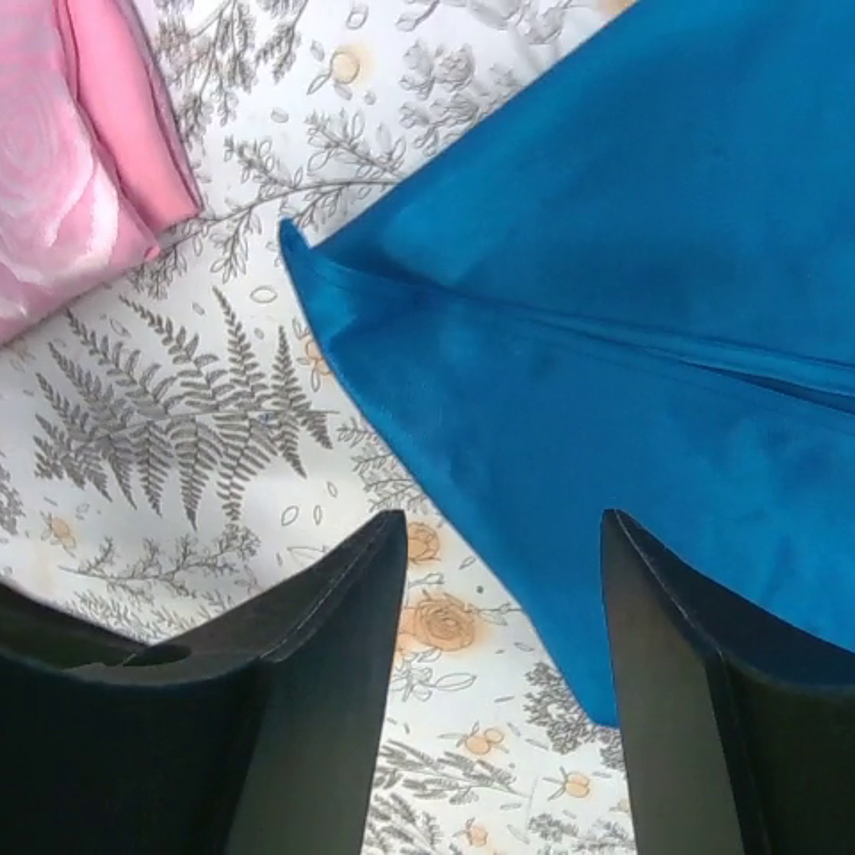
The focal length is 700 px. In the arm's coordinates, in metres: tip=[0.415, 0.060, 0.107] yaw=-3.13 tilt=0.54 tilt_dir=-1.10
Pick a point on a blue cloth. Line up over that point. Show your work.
Blue cloth: pixel (734, 289)
Going straight down, the gripper lands at: (573, 396)
Offset right in the picture: about 0.045 m
Offset up in the picture: about 0.035 m
Picture right, in the arm's axes = (cos(yaw), sin(yaw)) = (cos(-3.13), sin(-3.13)) = (-1.000, -0.012)
Picture up, in the arm's axes = (-sin(yaw), cos(yaw)) = (0.012, -1.000)
Move = offset right * picture right + offset up * picture up = 0.045 * (-1.000, -0.012) + 0.035 * (0.012, -1.000) = (-0.045, -0.036) m
Goal = tip + move = (0.415, 0.060) + (-0.045, -0.036) = (0.370, 0.024) m
Distance to move = sqrt((-0.045)^2 + (-0.036)^2) = 0.058 m
Already lined up (within 0.02 m)? 0.058 >= 0.02, so no
